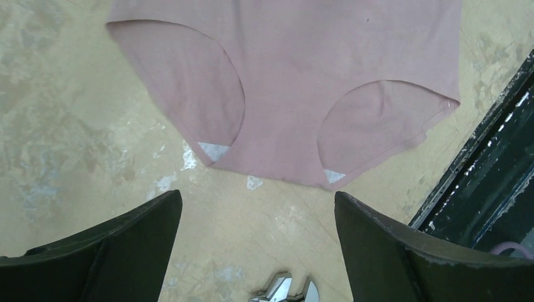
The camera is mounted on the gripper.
Q1. How far is the underwear from me, looking through this camera (cm)? Roughly is fine.
A1. around 27 cm

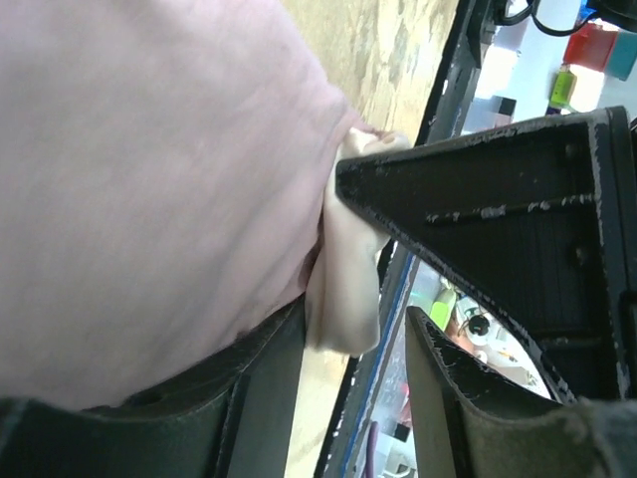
Q2. How far is the pink cloth located at column 149, row 117 from me, looking through this camera (cm)? Roughly is fine.
A2. around 7 cm

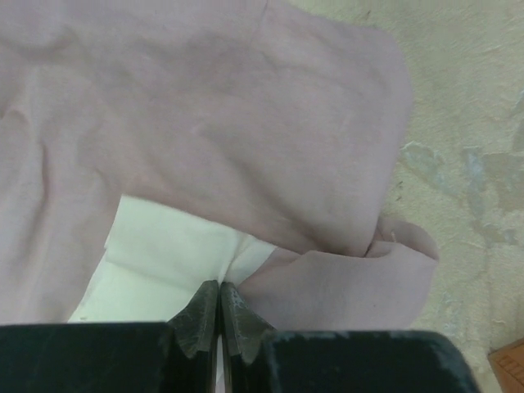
Q3. How far is the pink cloth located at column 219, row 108 from me, looking through this camera (cm)? Roughly is fine.
A3. around 16 cm

